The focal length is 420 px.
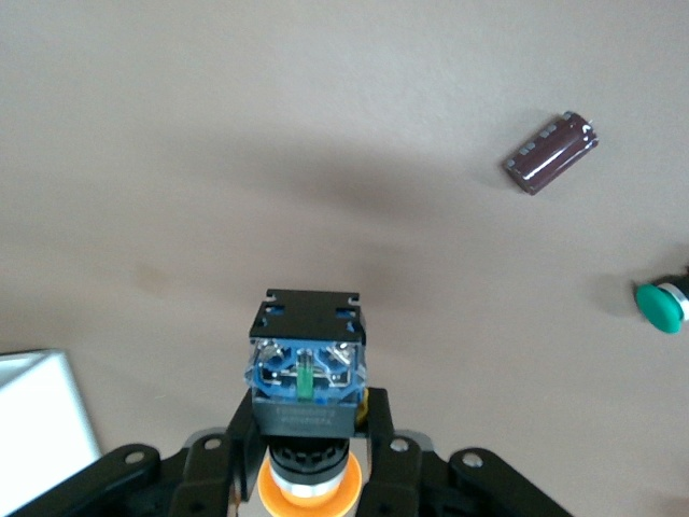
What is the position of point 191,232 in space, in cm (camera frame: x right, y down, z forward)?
(-12.3, -2.2, 32.7)

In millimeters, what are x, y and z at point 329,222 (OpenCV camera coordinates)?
(-13, -29, 316)

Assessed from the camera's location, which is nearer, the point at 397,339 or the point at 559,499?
the point at 397,339

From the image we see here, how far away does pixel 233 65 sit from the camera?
287 mm

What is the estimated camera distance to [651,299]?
0.29 metres

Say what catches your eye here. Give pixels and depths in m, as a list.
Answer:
- green button [659,304]: 0.290 m

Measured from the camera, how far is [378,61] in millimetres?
279

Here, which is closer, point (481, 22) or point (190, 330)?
point (481, 22)

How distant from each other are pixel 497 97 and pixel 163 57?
233mm

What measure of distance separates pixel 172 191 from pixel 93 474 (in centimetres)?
25.0

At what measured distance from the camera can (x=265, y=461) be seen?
0.501 feet

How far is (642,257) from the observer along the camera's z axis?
305 mm

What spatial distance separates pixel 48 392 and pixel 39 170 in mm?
192

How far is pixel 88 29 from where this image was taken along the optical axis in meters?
0.29

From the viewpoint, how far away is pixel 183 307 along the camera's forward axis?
1.142ft

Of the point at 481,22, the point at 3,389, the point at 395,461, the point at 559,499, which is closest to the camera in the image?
the point at 395,461

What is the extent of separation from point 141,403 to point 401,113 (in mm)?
340

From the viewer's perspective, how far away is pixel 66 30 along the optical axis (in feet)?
0.95
